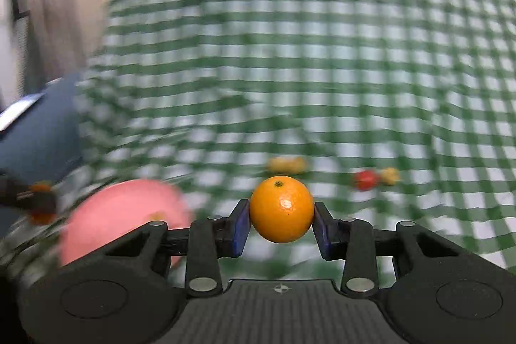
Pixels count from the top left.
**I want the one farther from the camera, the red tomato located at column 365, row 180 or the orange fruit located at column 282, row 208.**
red tomato

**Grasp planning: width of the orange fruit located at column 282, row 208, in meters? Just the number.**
0.031

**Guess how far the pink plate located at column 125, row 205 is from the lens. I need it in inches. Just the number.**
12.4

